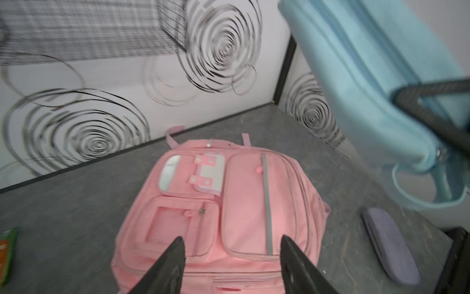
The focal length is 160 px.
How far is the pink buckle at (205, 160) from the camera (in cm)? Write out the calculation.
Actual span ≈ 5.6 cm
Edge pixels: (194, 158), (215, 162)
Apparent span = √((215 − 194)² + (162 − 158)²) = 21 px
Distance = focal length × actual span / apparent span = 160 × 5.6 / 21 = 42.7 cm
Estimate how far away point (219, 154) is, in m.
0.44
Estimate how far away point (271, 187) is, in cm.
36.5
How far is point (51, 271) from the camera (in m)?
0.32
